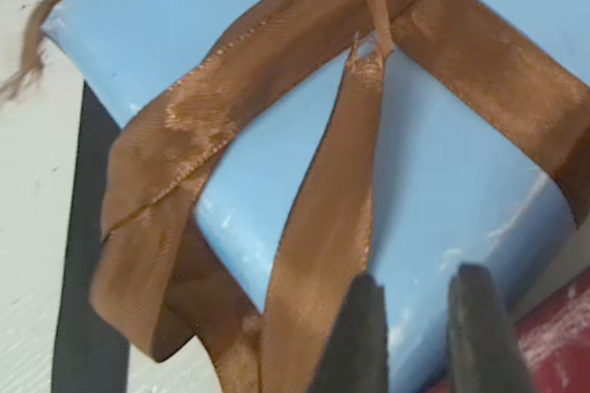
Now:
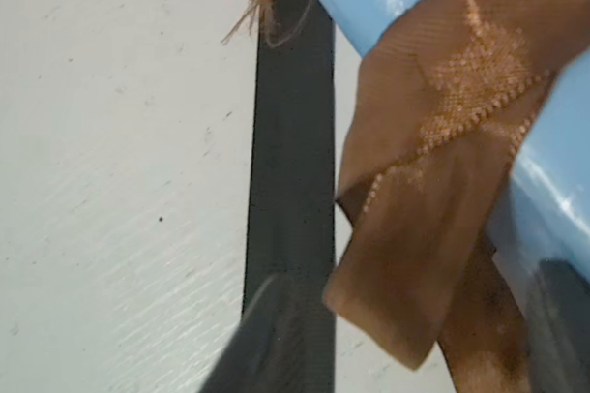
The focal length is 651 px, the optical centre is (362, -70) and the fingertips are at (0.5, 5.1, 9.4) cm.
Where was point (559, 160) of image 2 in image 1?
[223, 197]
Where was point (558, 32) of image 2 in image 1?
[224, 122]
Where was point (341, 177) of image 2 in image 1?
[104, 225]
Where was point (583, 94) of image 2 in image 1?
[240, 155]
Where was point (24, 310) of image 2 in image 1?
out of view
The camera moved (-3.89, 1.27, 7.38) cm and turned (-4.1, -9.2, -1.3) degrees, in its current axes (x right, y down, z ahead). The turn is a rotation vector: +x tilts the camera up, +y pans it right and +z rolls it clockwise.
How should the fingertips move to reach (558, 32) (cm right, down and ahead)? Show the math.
Match in image 1: (224, 122)
Lens distortion: small
With the camera's turn undone = (224, 122) rotated by (4.1, 9.2, 1.3) degrees = (328, 67)
Shift in x = 328 - 558 = -230 px
Pixels from centre = 328 - 362 = -34 px
Depth = (focal length · move right - pixels from centre · move ahead) / shift = (651 · (-3.89) - (-34) · 7.38) / (-230) = (-2532.39 - (-250.92)) / (-230) = -2281.47 / (-230) = 9.9 cm
Right of the camera ≈ 3.0 cm
Down from the camera ≈ 1.4 cm
Offset = (right, down, depth) - fingertips = (3.0, 1.4, 9.9) - (0.5, 5.1, 9.4) = (2.5, -3.7, 0.5) cm
Would closing now pinch that exact spot? no
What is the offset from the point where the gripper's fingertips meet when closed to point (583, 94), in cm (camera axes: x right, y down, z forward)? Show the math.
Match in image 1: (240, 155)
Lens distortion: small
With the camera's turn undone = (240, 155) rotated by (4.1, 9.2, 1.3) degrees = (343, 99)
Shift in x = 343 - 583 = -240 px
Pixels from centre = 343 - 362 = -19 px
Depth = (focal length · move right - pixels from centre · move ahead) / shift = (651 · (-3.89) - (-19) · 7.38) / (-240) = (-2532.39 - (-140.22)) / (-240) = -2392.17 / (-240) = 10.0 cm
Right of the camera ≈ 3.4 cm
Down from the camera ≈ 2.3 cm
Offset = (right, down, depth) - fingertips = (3.4, 2.3, 10.0) - (0.5, 5.1, 9.4) = (2.9, -2.8, 0.6) cm
Would closing now pinch that exact spot? no
